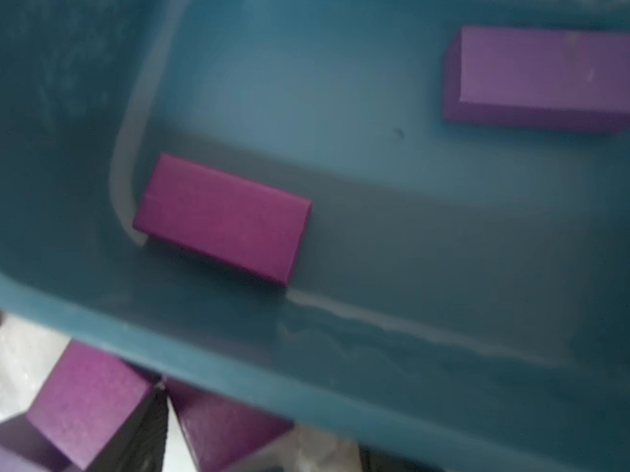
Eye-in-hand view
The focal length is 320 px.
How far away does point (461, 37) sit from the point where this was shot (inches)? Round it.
5 in.
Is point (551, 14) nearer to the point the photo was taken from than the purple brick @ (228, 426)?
No.
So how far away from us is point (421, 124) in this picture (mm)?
133 mm.
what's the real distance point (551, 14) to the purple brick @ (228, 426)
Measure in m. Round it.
0.19 m.
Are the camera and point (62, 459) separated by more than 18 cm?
No.
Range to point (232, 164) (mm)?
125 mm.
